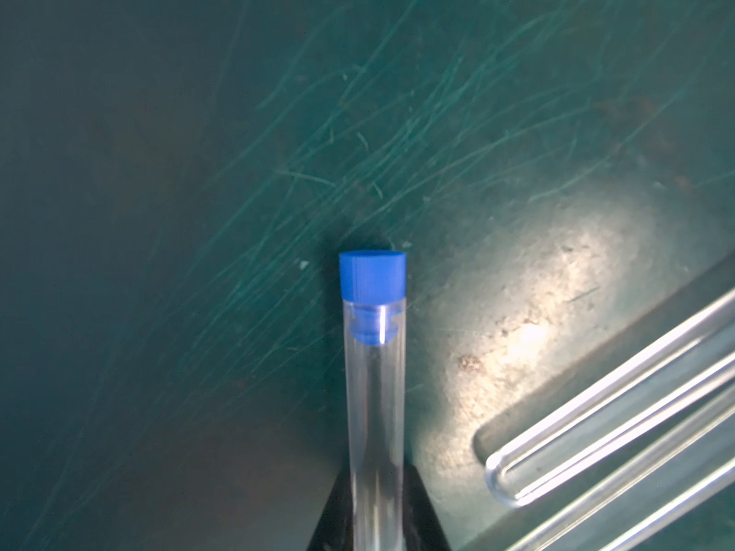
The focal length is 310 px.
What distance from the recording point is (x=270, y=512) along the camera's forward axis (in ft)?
0.313

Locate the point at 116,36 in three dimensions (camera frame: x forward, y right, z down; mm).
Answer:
(71, -54, -49)

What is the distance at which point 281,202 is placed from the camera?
0.077m

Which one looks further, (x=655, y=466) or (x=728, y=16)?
(x=655, y=466)

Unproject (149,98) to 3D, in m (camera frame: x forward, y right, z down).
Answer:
(0.074, -0.049, -0.037)

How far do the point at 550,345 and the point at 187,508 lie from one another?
0.119 meters

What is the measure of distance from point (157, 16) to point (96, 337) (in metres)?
0.075

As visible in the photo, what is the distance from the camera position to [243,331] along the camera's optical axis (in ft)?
0.275

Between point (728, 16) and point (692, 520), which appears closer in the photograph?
point (728, 16)

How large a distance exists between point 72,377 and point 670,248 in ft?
0.536

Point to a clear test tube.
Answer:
(374, 405)

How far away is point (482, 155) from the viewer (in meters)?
0.073

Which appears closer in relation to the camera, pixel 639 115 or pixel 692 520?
pixel 639 115

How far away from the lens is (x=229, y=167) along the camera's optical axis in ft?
0.249

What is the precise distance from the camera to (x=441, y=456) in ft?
0.292

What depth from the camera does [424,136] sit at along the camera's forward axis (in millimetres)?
73

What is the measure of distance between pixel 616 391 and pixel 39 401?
0.539 feet

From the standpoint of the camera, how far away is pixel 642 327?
3.14 inches
